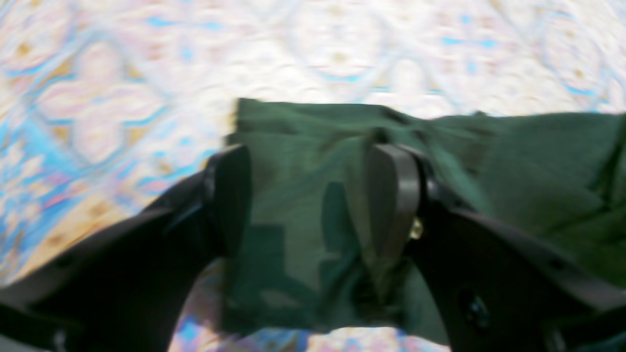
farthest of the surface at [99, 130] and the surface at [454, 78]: The surface at [454, 78].
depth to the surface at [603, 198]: 0.236 metres.
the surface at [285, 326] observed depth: 0.194 metres.
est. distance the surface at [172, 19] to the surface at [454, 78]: 0.243 metres.
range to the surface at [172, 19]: 0.209 metres.
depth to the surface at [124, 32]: 0.203 metres.
